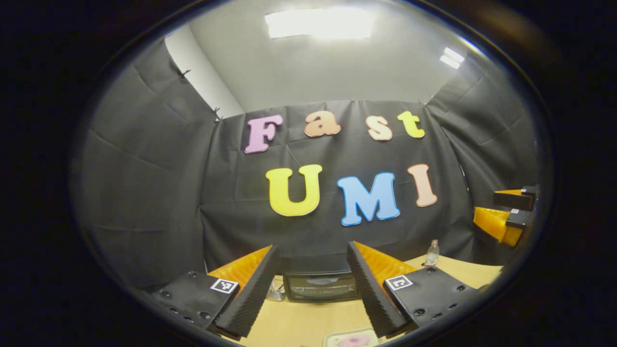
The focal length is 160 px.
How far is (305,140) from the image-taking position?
1.081 meters

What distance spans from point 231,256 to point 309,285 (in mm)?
642

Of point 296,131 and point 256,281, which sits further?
point 296,131

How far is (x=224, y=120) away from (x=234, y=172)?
0.693 m

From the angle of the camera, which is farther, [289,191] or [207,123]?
[207,123]

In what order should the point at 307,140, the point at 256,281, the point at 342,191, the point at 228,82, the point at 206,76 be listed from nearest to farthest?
the point at 256,281 → the point at 342,191 → the point at 307,140 → the point at 206,76 → the point at 228,82

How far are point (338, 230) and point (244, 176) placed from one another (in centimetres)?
73.0

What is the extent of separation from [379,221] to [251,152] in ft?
3.343

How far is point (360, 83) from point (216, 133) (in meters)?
2.431

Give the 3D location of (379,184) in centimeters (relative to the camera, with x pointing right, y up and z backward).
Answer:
(43.3, -6.3, -87.4)

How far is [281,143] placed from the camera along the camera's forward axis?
1096mm

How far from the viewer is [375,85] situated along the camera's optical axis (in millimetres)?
2094

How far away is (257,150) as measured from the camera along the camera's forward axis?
1088 mm

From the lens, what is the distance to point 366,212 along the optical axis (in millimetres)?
824

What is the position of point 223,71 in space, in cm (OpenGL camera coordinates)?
(-154.0, 215.5, -184.5)

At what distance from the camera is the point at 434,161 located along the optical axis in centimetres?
87.6

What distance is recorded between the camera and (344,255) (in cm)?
75.5

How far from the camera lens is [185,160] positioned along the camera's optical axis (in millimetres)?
820

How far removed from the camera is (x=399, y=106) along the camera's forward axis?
3.715 feet

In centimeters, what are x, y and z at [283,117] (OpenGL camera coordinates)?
(-21.0, 56.3, -121.4)

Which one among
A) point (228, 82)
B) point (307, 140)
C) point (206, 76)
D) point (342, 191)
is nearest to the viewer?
point (342, 191)

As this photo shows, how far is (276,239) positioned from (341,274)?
488mm

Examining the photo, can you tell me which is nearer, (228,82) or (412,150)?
(412,150)
